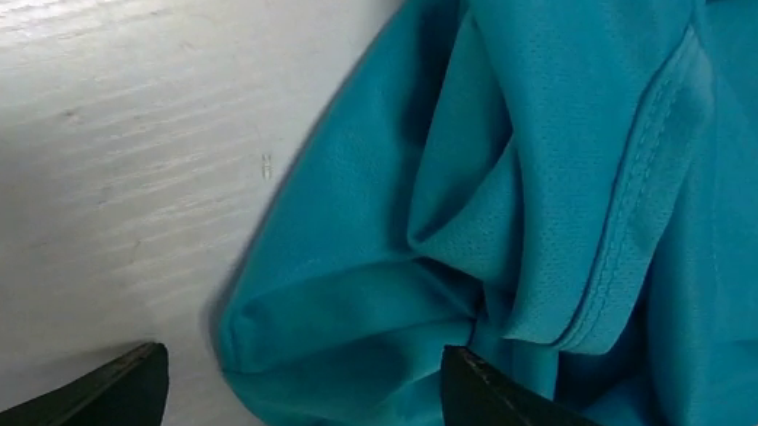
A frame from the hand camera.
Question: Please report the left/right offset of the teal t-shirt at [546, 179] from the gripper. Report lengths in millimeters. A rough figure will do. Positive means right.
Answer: 57

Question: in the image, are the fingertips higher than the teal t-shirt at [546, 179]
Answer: no

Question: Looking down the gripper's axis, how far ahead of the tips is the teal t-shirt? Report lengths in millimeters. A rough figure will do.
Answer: 22

